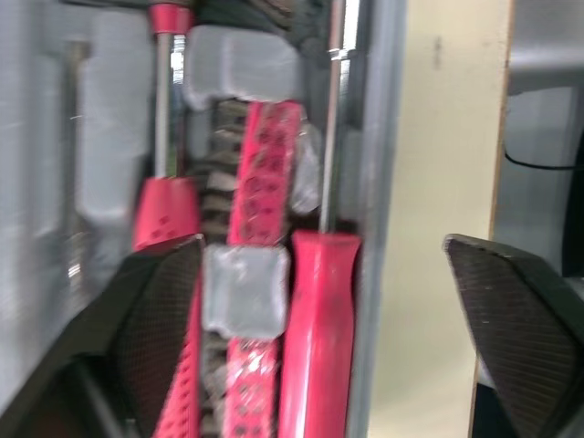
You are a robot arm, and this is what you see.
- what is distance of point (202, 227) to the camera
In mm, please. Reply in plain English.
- It's roughly 122 mm from the lens.
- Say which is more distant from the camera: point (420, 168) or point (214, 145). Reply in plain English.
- It would be point (420, 168).
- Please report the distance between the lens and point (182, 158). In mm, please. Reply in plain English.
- Its depth is about 119 mm.
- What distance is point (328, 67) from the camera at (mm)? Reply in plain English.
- 124 mm, roughly.
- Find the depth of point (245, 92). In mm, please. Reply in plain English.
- I'd say 115 mm.
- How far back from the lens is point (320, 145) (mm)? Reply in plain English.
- Depth: 124 mm.
